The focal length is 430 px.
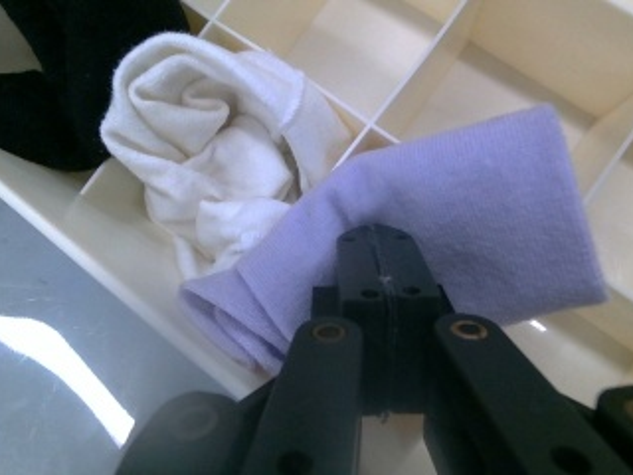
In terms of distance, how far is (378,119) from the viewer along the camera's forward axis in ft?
0.380

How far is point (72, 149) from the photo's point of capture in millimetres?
124

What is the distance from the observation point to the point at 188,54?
10.3 cm

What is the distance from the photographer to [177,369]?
0.167 m

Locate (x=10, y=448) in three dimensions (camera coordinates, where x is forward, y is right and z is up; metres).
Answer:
(0.173, -0.120, -0.083)

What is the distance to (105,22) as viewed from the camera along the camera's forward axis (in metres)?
0.101

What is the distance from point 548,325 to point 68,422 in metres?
0.185

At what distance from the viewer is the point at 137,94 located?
0.105 metres

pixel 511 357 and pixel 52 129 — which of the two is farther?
pixel 52 129

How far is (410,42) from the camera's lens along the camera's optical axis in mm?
164

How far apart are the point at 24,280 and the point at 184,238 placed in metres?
0.098

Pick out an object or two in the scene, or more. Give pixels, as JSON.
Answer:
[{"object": "folded lilac knit sock", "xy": [469, 210]}]

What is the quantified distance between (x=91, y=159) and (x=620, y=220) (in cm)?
17.4

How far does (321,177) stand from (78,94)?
0.212ft

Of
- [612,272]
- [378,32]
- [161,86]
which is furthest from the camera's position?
[378,32]

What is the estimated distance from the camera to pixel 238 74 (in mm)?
102

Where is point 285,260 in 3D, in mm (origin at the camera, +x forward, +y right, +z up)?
(90, -6, -5)

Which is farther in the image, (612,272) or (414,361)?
(612,272)
